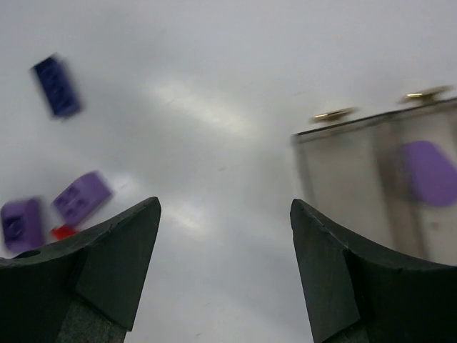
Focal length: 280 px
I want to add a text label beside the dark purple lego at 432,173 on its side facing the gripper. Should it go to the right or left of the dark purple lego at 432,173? left
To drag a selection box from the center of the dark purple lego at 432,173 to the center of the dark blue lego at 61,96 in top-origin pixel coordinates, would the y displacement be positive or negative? negative
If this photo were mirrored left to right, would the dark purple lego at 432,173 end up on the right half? no
